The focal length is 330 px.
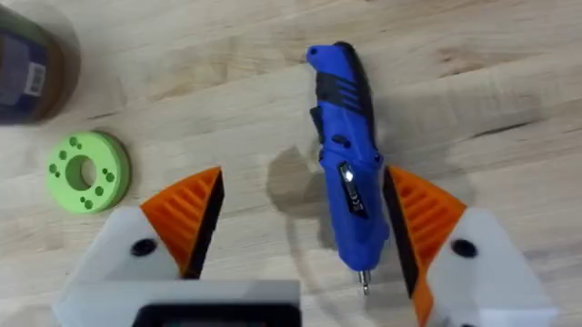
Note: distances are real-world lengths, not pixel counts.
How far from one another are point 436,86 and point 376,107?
56 millimetres

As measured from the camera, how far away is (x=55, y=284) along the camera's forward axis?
379 millimetres

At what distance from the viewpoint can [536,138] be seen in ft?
0.967

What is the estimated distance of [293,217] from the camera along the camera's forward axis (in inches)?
13.07

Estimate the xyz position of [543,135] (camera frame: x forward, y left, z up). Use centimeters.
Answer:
(29.4, -21.9, 2.0)

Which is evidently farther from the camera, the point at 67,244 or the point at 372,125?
the point at 67,244

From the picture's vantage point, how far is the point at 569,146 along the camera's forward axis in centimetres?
29.0

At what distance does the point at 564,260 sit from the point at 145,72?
1.449 ft

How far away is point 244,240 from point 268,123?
12.3 cm

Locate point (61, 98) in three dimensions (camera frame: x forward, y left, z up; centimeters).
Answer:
(37.5, 26.4, 6.8)

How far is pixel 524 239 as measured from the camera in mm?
297

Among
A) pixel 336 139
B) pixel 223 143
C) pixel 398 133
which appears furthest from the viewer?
pixel 223 143

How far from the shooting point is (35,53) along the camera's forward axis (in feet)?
1.080

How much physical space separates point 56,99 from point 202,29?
0.183 m

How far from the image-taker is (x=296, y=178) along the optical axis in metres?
0.331

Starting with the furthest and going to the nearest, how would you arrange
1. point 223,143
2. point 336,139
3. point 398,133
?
1. point 223,143
2. point 398,133
3. point 336,139

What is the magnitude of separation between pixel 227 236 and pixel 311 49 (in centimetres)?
20.3

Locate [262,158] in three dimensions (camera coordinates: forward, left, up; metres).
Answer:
(0.337, 0.033, 0.000)

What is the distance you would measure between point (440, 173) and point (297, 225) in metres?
0.144

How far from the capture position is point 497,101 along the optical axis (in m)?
0.300

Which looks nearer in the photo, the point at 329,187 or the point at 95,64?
the point at 329,187

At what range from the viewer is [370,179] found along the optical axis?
28.3 cm
